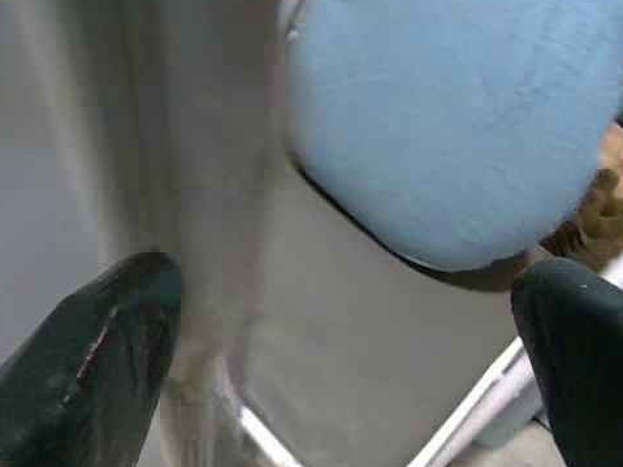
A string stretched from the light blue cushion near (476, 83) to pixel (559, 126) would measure 0.072 m.
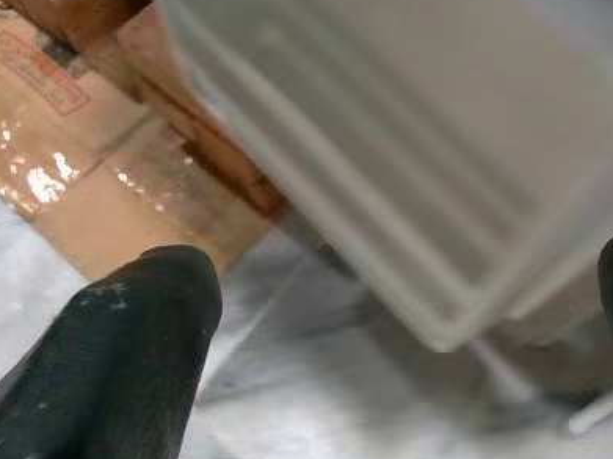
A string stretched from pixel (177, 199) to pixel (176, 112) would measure 0.126 m.
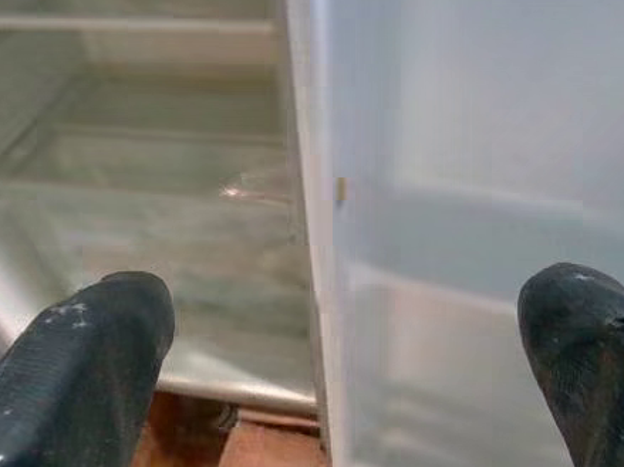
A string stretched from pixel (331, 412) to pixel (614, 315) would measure 0.335 m.
